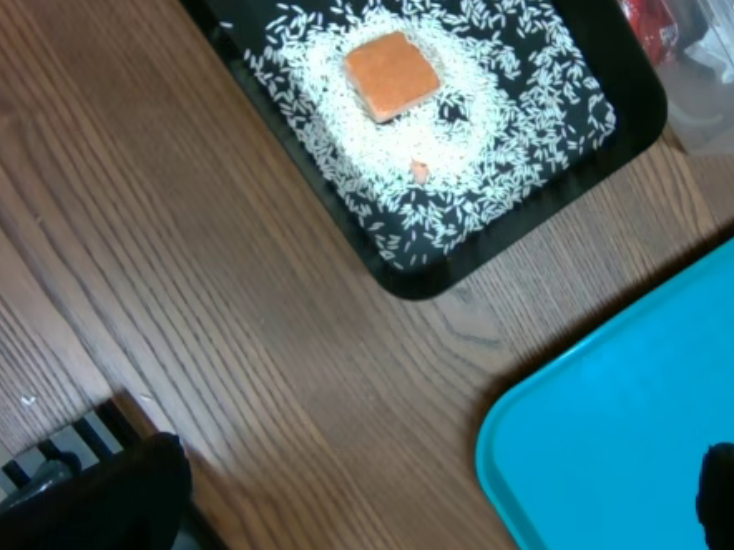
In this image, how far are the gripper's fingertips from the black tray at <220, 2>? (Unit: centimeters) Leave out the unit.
28.4

